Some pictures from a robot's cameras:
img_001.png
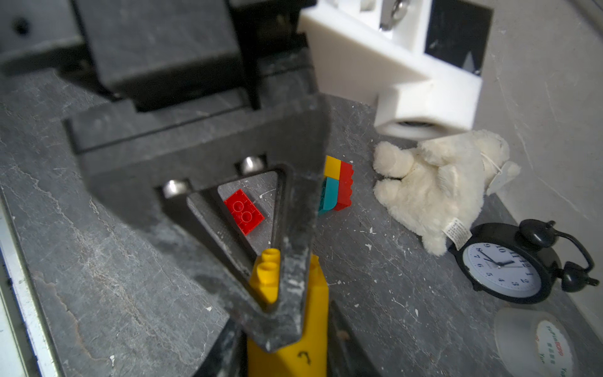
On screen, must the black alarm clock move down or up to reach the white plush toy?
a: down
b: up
b
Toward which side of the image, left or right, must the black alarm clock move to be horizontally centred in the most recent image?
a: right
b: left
b
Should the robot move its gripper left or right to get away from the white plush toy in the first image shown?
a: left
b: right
a
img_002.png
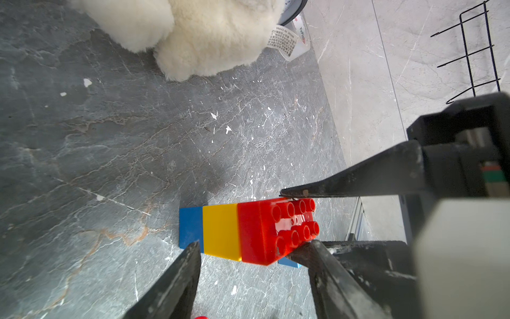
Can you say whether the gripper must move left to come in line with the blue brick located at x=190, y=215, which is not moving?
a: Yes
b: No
a
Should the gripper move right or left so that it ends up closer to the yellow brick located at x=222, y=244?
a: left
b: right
a
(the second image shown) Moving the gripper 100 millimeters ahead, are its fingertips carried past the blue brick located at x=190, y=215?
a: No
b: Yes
b
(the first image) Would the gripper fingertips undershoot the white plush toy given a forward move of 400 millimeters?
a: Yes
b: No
b
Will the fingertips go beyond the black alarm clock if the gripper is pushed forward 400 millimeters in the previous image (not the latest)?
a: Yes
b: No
a
